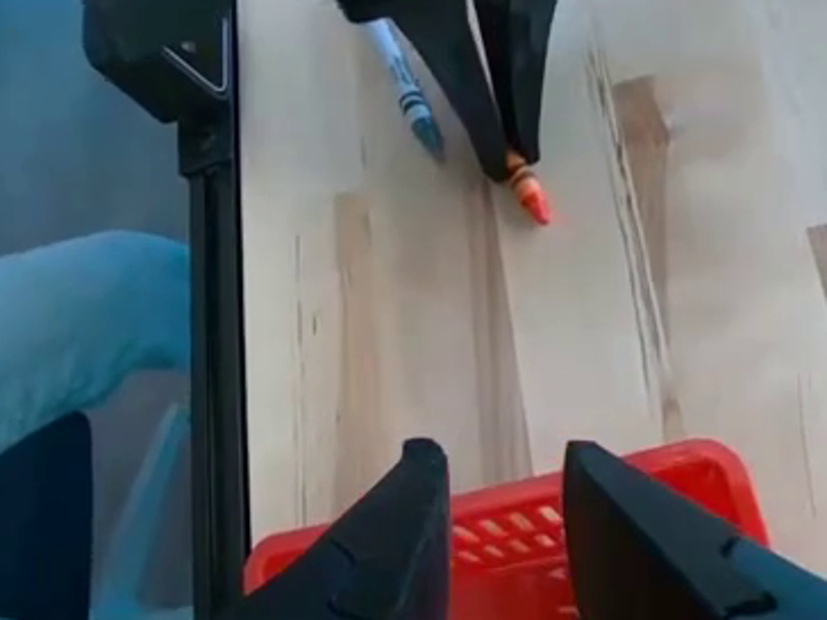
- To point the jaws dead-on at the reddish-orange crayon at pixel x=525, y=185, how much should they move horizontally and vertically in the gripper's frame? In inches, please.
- Shift 0.6 in to the right and 0.8 in up.
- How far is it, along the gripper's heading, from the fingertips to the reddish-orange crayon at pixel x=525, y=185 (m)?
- I'd say 0.143 m.
